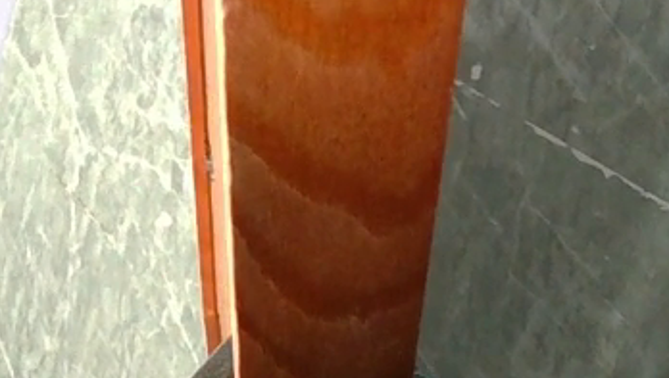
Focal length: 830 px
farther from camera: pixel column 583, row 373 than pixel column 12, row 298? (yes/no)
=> no
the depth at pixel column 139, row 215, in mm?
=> 592 mm
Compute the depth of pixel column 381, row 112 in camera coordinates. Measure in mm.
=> 70 mm
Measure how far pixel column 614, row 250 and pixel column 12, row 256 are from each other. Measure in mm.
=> 539 mm
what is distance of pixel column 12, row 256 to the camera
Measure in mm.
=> 718 mm
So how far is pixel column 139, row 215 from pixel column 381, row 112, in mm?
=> 541 mm
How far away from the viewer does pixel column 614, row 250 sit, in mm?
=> 356 mm
